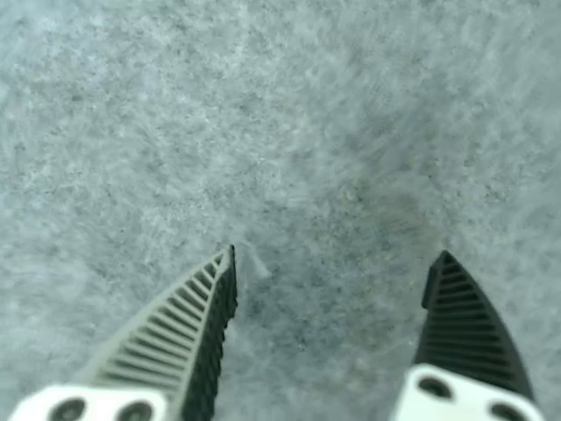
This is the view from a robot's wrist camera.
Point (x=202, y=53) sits 0.132 m from the camera.
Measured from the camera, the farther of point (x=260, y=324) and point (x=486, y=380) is point (x=260, y=324).
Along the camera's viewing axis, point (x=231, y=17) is 0.134 m out.
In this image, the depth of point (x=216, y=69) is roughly 0.133 m.
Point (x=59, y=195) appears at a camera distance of 0.125 m.
